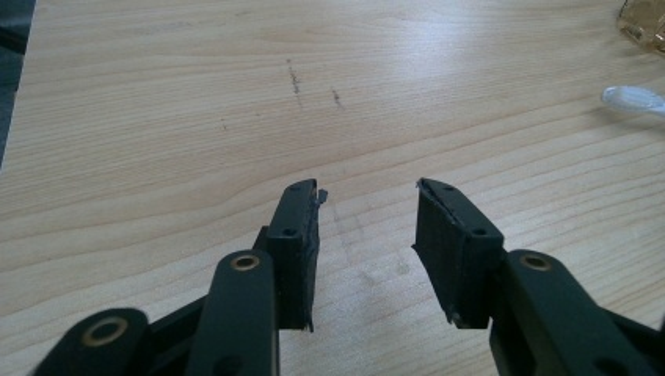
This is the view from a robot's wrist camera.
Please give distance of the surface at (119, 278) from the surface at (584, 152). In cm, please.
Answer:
23cm
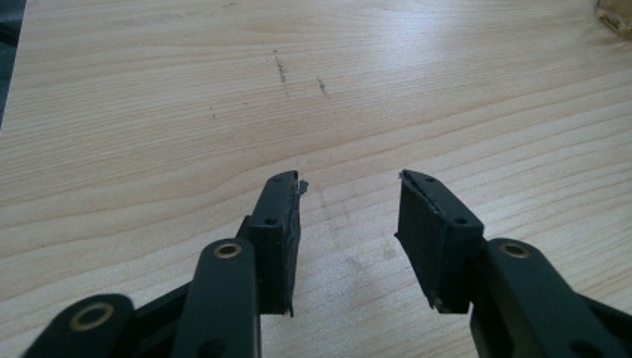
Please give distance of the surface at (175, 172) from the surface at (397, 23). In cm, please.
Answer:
17cm
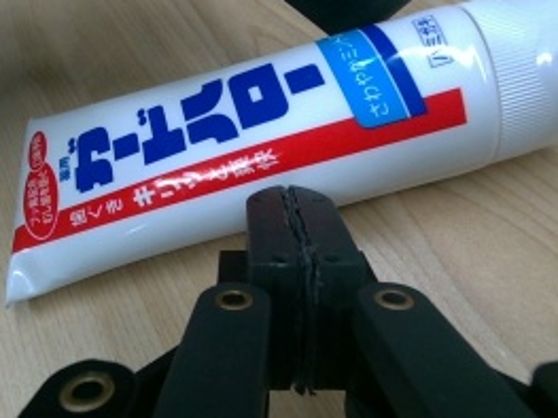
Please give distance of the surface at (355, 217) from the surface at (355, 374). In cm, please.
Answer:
6cm
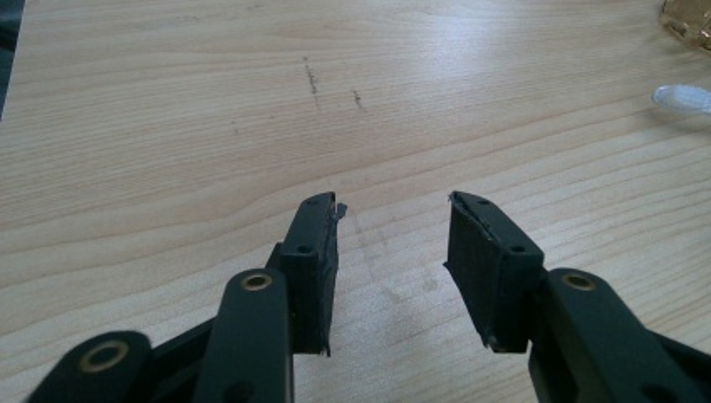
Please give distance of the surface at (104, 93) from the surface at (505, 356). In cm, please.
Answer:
22cm
